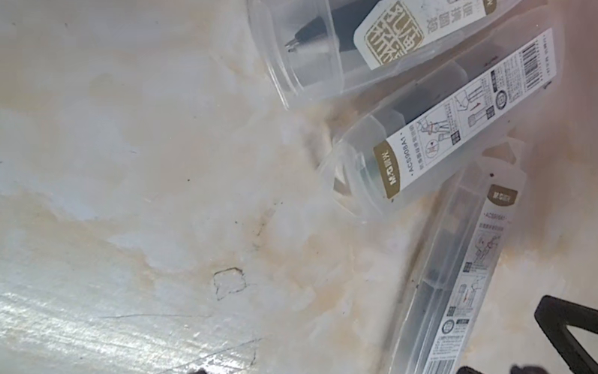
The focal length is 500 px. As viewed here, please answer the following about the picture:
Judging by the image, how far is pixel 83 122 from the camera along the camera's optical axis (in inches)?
6.25

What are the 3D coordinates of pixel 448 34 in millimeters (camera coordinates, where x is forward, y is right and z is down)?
(190, 60, -57)

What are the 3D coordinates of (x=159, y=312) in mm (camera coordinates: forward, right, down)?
(194, -48, 40)

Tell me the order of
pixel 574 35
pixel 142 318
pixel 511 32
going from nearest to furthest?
pixel 142 318
pixel 511 32
pixel 574 35

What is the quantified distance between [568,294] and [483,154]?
16.0 centimetres

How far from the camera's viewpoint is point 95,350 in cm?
18.7

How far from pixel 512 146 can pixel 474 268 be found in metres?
0.07

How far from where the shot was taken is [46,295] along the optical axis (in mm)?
173

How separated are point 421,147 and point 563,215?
0.531 ft

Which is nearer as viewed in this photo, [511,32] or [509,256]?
[511,32]

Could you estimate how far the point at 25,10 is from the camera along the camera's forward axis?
14.2 centimetres

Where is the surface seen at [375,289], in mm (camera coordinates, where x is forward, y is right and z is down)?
(242, 38, 44)

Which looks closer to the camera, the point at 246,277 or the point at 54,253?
the point at 54,253

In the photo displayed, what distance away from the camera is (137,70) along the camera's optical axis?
6.30 inches

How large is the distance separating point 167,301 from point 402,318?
4.56 inches

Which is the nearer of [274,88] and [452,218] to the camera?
[274,88]

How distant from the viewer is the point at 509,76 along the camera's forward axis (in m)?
0.21

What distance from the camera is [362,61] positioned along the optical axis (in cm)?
17.6

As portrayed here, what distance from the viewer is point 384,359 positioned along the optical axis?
0.861 feet

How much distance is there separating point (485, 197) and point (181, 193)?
0.14 m

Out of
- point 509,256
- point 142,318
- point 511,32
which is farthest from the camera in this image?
point 509,256

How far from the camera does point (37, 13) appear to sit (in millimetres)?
143

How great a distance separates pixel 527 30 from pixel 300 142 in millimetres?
116
